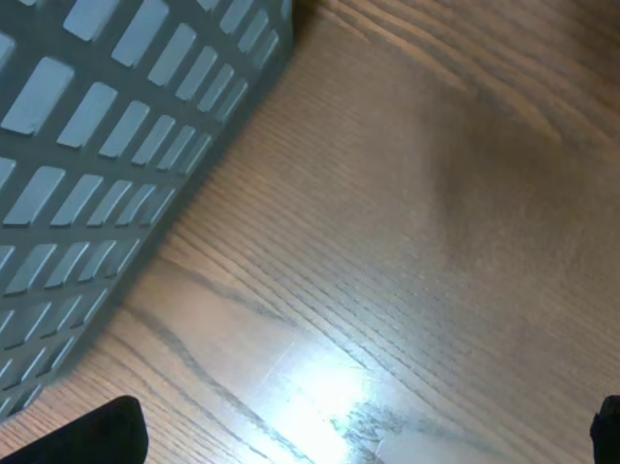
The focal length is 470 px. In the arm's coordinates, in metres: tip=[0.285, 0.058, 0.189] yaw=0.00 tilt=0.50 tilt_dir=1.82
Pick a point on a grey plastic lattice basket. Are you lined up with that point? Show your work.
Grey plastic lattice basket: pixel (75, 98)
Spot straight below the gripper: (403, 323)
Error right in the image ≈ -0.108 m
Error up in the image ≈ 0.090 m
Image right, in the arm's axes = (cos(yaw), sin(yaw)) = (cos(0.00), sin(0.00)) = (1.000, 0.000)
Image up, in the arm's axes = (-sin(yaw), cos(yaw)) = (0.000, 1.000)
Move = error right × image right + error up × image up = -0.108 × (1.000, 0.000) + 0.090 × (0.000, 1.000) = (-0.108, 0.090) m
Target = tip + move = (0.285, 0.058) + (-0.108, 0.090) = (0.177, 0.148) m
Distance to move = √((-0.108)² + 0.090²) = 0.141 m
Lined up (within 0.02 m)? 0.141 ≥ 0.02, so no
